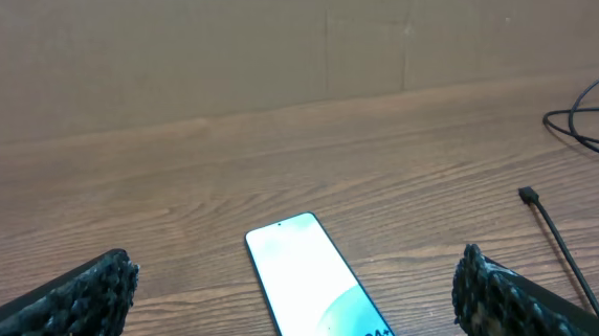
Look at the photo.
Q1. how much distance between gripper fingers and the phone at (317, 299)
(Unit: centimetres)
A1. 19.2

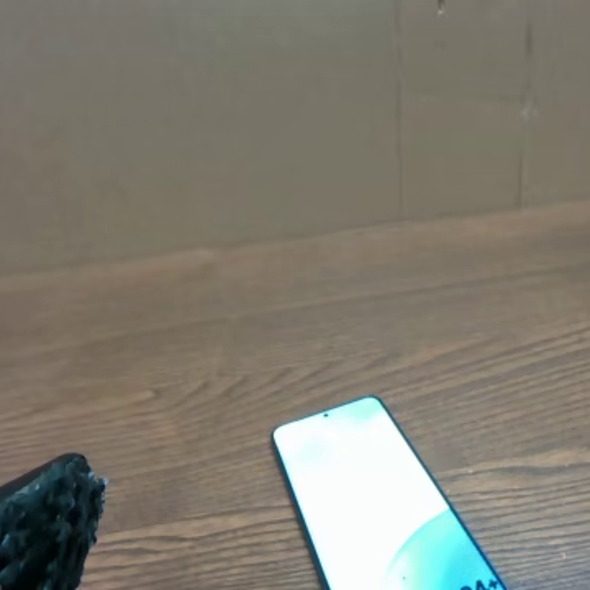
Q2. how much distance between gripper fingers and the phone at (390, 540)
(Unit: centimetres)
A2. 19.1

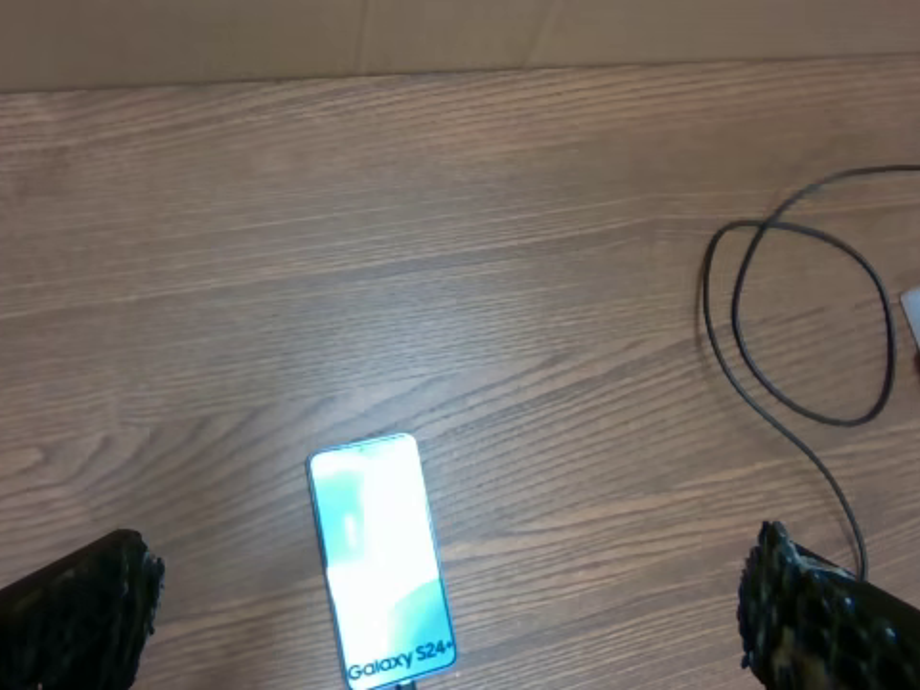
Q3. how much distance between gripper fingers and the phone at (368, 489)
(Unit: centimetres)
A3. 34.7

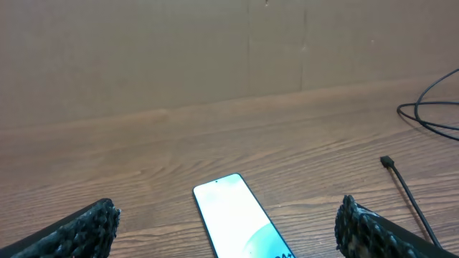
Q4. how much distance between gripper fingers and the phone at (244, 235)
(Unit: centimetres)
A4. 19.1

